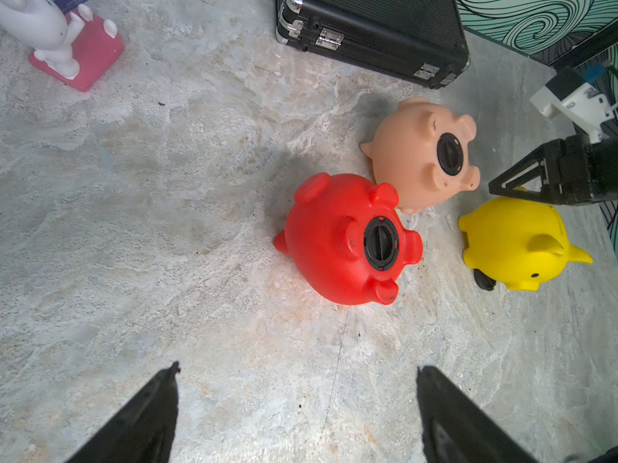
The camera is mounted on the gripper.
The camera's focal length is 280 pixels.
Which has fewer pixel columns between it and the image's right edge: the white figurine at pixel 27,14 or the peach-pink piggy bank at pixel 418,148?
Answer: The peach-pink piggy bank
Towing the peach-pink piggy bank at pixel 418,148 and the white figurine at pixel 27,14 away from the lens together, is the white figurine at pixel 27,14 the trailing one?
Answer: Yes
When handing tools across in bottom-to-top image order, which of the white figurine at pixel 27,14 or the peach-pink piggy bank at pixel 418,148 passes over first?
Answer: The peach-pink piggy bank
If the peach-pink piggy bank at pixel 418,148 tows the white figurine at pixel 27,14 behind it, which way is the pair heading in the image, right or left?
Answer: Right
